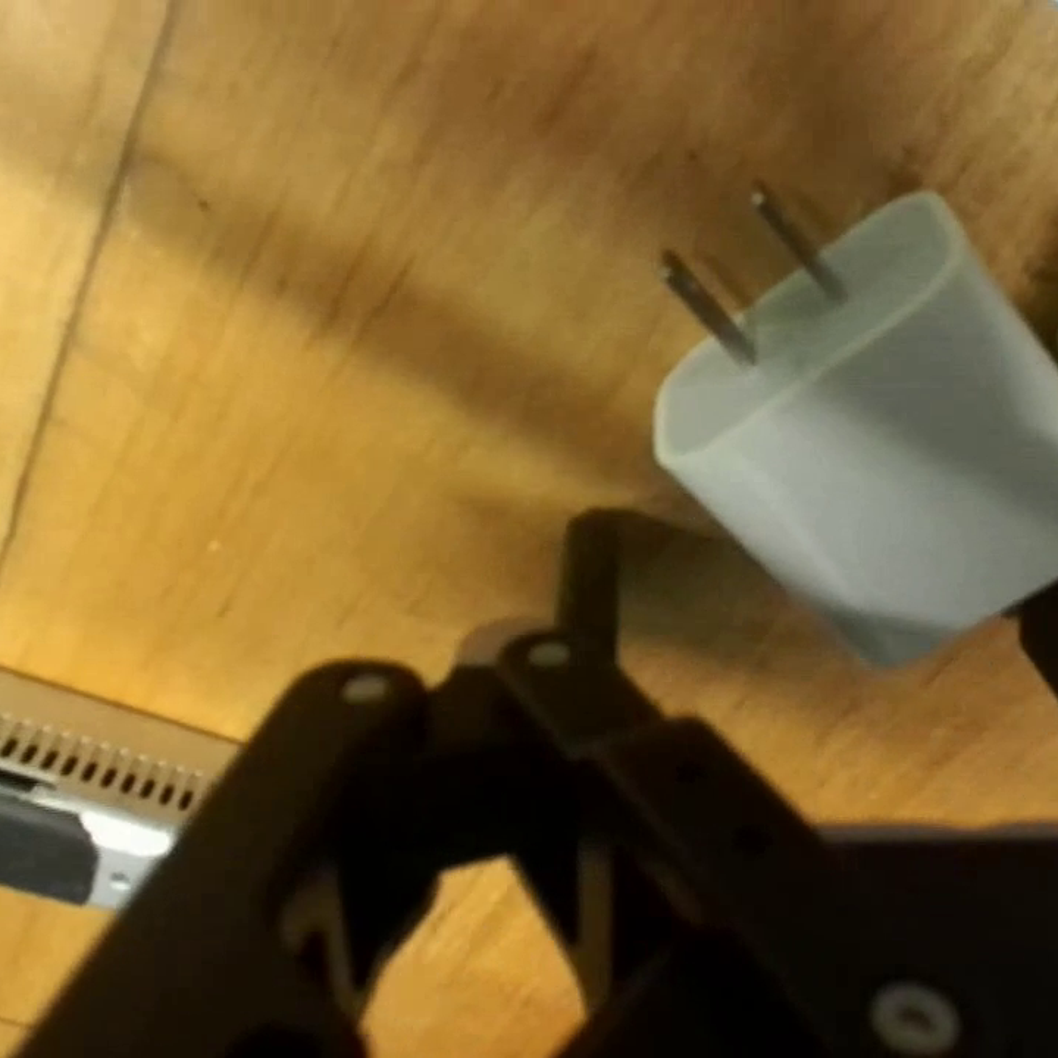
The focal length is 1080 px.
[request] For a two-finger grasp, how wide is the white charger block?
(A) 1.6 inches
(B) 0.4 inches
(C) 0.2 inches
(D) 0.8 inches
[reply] (A) 1.6 inches
